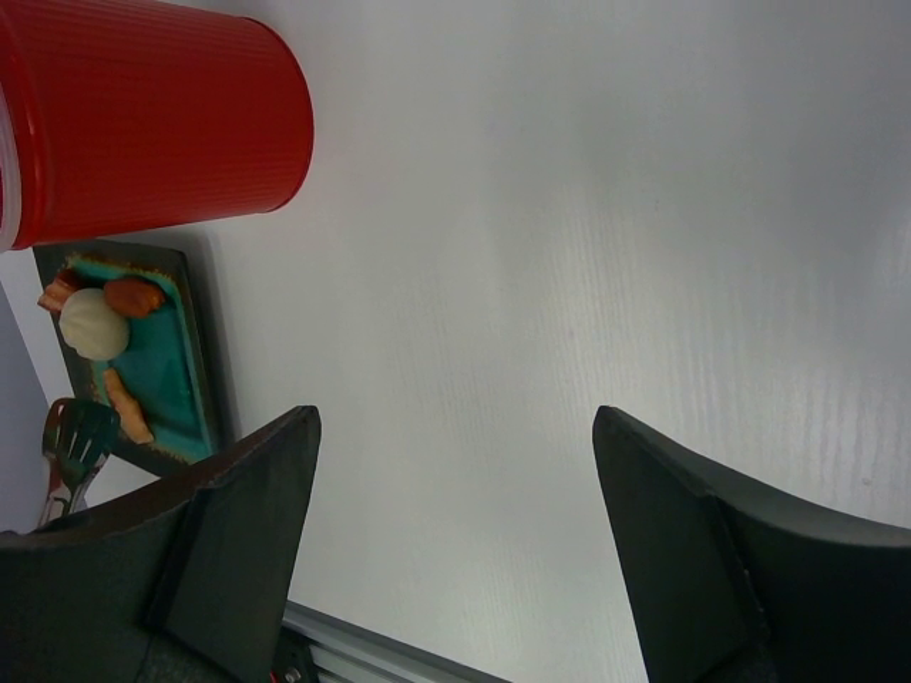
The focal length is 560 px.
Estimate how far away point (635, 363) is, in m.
0.246
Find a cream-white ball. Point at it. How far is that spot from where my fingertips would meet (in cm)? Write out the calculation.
Where the fingertips would meet: at (454, 420), depth ≈ 14.9 cm
Cream-white ball: at (93, 327), depth ≈ 42.9 cm
Ahead = object depth − fingertip depth = 42.9 − 14.9 = 28.0 cm
Right of the fingertips ≈ -28.5 cm
Down from the fingertips ≈ -3.5 cm
Total distance = √(ahead² + right² + down²) = √(28.0² + (-28.5)² + (-3.5)²) = 40.1 cm
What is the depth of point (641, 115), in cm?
21.4
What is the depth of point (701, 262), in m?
0.219
